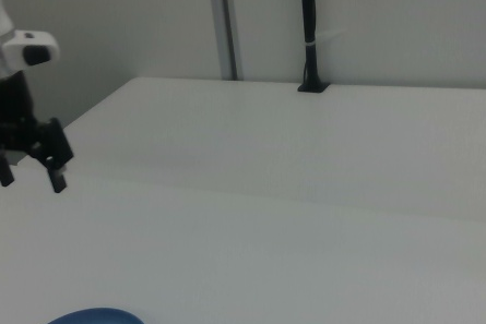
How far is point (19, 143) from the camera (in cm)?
86.5
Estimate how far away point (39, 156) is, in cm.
87.2
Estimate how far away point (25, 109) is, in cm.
84.7
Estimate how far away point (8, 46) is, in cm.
79.4
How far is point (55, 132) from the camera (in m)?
0.855
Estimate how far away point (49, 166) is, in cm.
87.5
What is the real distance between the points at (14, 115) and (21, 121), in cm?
1.8
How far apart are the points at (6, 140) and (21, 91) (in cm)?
7.9
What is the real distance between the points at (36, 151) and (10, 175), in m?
0.101
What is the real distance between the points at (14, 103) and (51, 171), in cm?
10.4
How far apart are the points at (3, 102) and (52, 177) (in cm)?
12.0
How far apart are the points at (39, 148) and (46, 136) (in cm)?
3.5
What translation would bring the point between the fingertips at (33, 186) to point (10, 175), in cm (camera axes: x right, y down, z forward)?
-3.8, -1.7, 1.8
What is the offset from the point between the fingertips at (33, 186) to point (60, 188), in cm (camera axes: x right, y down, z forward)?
4.6, 0.5, -3.1
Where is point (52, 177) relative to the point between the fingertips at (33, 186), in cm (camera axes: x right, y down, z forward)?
3.8, -0.9, -4.0
